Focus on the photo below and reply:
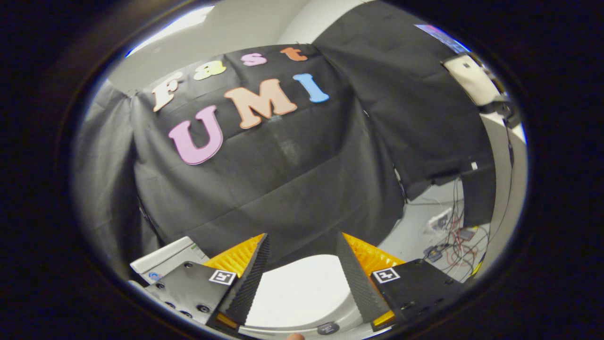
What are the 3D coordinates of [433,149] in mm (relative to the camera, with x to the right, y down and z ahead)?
(916, -216, 802)

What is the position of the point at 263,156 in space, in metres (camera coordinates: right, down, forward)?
(-0.199, -0.109, 0.704)

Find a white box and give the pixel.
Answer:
(163, 259)

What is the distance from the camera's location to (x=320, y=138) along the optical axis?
0.820 meters

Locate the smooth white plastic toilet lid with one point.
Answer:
(302, 290)

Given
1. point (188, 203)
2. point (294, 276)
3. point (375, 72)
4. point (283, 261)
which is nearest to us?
point (294, 276)

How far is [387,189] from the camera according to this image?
94.1 cm

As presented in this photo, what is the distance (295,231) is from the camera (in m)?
0.706

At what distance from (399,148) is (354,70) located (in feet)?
2.596

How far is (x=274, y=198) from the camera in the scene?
0.701m

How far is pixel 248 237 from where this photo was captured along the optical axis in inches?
24.99

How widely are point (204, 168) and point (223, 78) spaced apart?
0.635 meters

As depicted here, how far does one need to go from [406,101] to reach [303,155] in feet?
2.849

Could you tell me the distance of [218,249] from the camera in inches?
22.47

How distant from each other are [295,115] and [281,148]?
0.235 metres

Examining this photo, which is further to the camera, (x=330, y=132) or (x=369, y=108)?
(x=369, y=108)

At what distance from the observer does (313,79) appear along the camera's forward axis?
0.856m

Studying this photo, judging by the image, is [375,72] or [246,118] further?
[375,72]

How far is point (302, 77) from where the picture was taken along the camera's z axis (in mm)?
824
